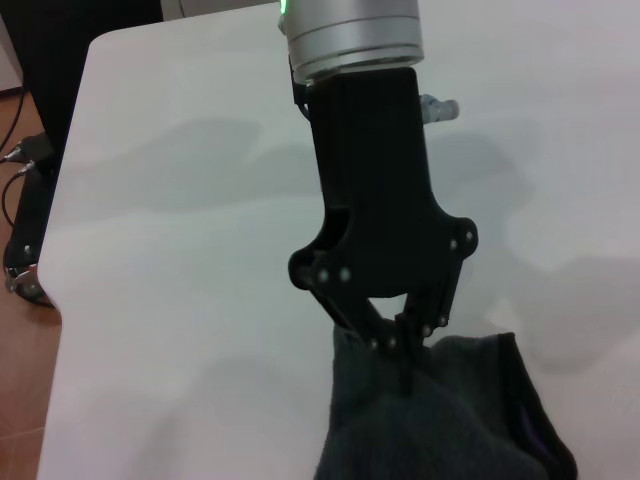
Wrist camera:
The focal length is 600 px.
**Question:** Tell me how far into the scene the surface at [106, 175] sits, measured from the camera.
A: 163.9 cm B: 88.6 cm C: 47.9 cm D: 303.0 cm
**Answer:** C

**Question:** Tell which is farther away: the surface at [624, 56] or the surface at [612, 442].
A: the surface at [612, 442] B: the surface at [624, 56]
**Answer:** B

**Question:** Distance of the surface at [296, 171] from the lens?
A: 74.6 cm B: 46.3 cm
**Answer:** B

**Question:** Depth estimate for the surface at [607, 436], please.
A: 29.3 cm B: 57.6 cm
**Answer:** A

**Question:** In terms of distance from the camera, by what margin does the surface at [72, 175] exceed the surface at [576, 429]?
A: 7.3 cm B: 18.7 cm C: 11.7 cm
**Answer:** B

